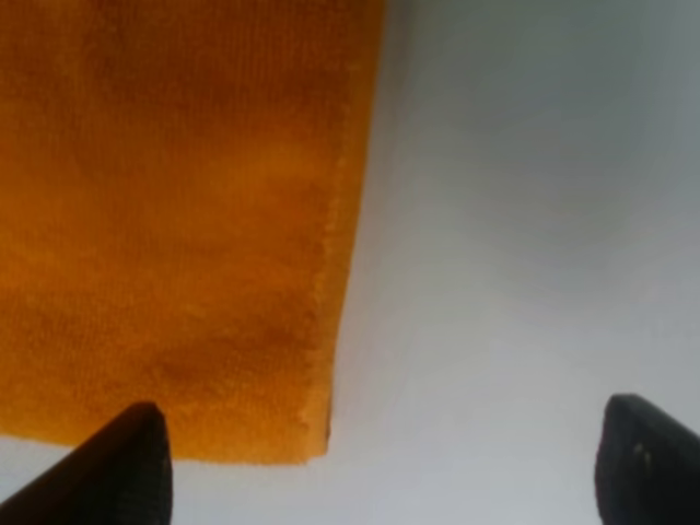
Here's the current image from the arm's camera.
Input: Estimate the real-world distance between the spot at (594,394) and the spot at (44,305).
Output: around 5 inches
Input: Estimate the real-world distance between the spot at (70,112) and the spot at (418,374).
Output: around 4 inches
Input: Estimate the real-world distance between the spot at (151,84) and the spot at (56,121).
Output: around 1 inch
Input: Need depth of the spot at (151,84) from the camera.
Output: around 6 inches
Input: What's the range from the camera to the spot at (70,112)?
Output: around 6 inches
Input: So how far away from us is the spot at (594,394) in this picture?
Output: around 6 inches
Input: Depth of the spot at (149,58) from the viewer?
Output: around 6 inches
